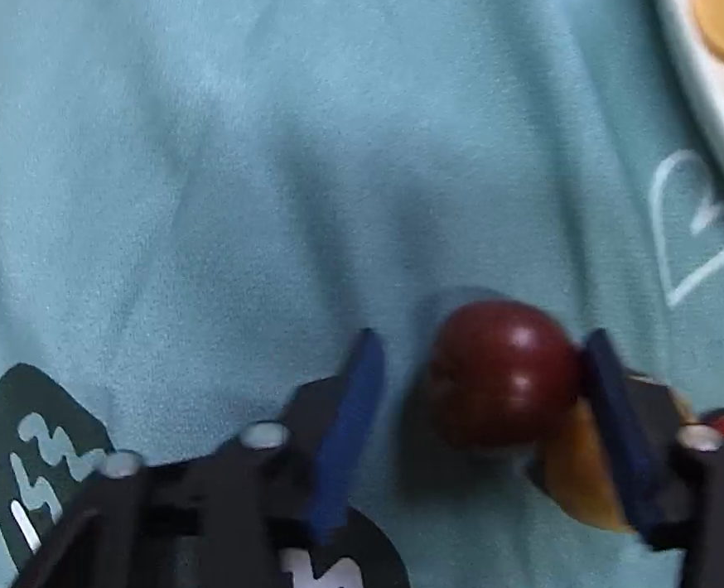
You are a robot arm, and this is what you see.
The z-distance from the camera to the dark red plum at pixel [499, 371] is 11 cm.
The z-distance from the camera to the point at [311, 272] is 13 cm.
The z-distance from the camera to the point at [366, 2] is 13 cm.
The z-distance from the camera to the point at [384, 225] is 13 cm.
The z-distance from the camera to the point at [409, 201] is 13 cm.
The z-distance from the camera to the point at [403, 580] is 13 cm.
